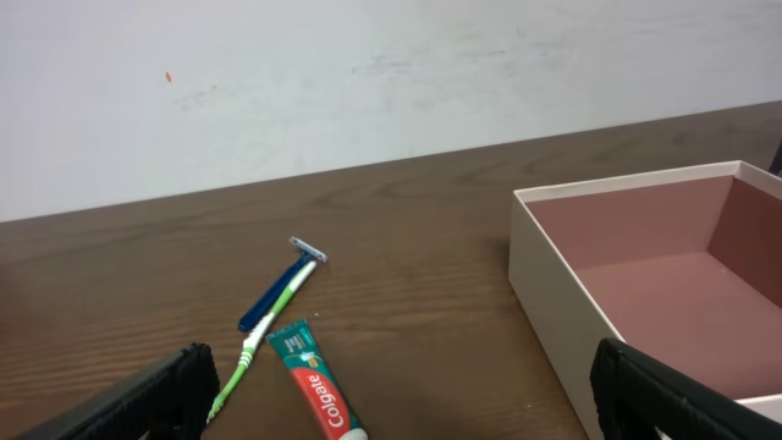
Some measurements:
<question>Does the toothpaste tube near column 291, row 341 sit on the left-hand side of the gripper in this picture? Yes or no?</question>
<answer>Yes.</answer>
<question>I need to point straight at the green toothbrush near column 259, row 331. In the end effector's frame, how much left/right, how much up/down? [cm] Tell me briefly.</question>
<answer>The gripper should go 11.1cm left and 15.4cm down.</answer>
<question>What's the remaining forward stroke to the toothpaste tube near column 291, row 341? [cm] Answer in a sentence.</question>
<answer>The along-axis distance from the fingertips to the toothpaste tube near column 291, row 341 works out to 16.8cm.</answer>
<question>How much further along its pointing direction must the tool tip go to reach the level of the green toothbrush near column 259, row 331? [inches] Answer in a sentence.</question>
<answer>Counting only the direction the gripper points, the green toothbrush near column 259, row 331 is ahead of the jaw tips by 7.2in.</answer>
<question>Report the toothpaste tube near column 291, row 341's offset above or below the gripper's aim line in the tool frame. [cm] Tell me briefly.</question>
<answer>The gripper should go 15.1cm down.</answer>
